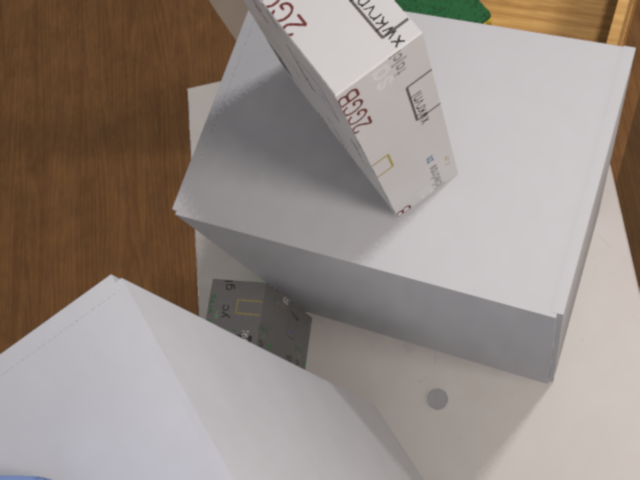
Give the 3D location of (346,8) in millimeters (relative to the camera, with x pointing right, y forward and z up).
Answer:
(14, 434, 124)

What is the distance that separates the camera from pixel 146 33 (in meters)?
2.27

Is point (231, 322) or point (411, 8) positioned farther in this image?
point (231, 322)

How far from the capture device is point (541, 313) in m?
0.56

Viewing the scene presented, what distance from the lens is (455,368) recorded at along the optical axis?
3.141 feet

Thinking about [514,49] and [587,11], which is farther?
[587,11]

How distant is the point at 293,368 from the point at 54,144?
5.917ft

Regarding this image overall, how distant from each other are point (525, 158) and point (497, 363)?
360 millimetres

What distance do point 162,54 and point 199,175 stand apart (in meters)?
1.68

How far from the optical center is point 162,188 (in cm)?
211.9

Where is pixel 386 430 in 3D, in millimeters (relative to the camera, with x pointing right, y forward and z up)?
(75, 910, -215)

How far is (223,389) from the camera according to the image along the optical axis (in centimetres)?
41.3

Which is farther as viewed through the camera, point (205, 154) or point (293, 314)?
point (293, 314)

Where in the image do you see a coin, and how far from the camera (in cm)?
(437, 399), 95.0 cm

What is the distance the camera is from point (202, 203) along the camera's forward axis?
65.6cm

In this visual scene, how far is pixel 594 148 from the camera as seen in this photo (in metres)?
0.59

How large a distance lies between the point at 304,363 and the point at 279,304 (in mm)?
136

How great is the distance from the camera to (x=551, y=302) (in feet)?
1.85
